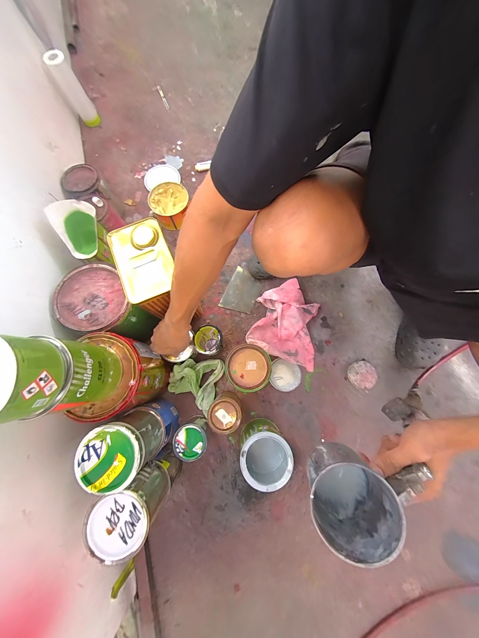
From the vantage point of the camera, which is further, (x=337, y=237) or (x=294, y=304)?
(x=294, y=304)

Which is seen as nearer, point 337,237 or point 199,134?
point 337,237

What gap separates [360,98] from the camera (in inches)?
5.83

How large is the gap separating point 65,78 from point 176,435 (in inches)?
47.17

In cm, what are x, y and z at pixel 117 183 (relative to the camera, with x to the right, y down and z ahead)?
(-44.5, -49.2, 76.3)

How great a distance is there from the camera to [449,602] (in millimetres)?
490

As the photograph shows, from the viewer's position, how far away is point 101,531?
33.7 centimetres

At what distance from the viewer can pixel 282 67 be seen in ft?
0.469

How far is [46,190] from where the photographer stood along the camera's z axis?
0.545 meters

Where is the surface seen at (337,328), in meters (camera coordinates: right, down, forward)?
(0.294, 0.028, 0.632)

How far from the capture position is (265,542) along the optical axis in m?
0.513

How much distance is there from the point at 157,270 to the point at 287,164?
293 millimetres

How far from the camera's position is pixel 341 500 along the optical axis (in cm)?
27.0

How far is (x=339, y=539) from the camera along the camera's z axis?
0.212 meters

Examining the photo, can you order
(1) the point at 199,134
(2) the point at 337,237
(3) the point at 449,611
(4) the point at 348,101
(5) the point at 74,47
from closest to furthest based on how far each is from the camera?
(4) the point at 348,101, (2) the point at 337,237, (3) the point at 449,611, (1) the point at 199,134, (5) the point at 74,47

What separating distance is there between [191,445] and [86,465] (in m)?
0.199

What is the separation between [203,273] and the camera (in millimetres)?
312

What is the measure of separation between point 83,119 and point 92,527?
1249 millimetres

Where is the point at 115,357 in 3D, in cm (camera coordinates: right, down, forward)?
(-23.8, 7.4, 40.3)

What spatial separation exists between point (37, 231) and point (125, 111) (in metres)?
0.744

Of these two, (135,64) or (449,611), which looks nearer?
(449,611)

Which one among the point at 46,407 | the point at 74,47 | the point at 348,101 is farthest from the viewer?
the point at 74,47

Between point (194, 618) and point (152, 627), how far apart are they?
0.315 ft
